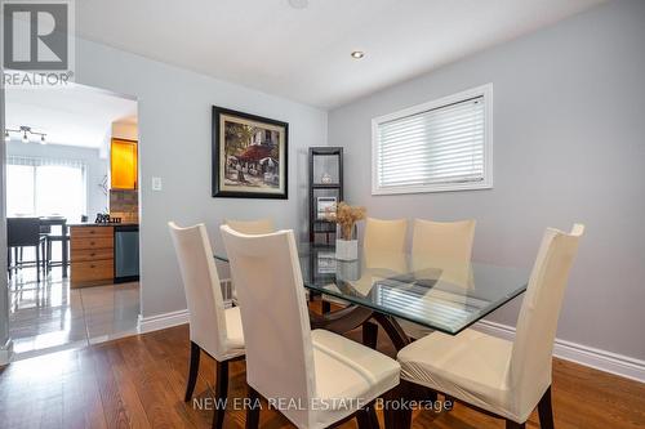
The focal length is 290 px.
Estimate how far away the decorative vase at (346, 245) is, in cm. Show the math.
Opposite edges: (353, 225), (353, 260)
Actual size ≈ 25.0 cm
Size in pixels = 260 - 225 = 35 px
Depth = focal length × actual size / size in pixels = 290 × 25.0 / 35 = 207.1 cm
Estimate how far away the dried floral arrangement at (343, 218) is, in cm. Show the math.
Opposite edges: (325, 215), (365, 215)
Actual size ≈ 27.5 cm
Size in pixels = 365 - 325 = 40 px
Depth = focal length × actual size / size in pixels = 290 × 27.5 / 40 = 199.4 cm
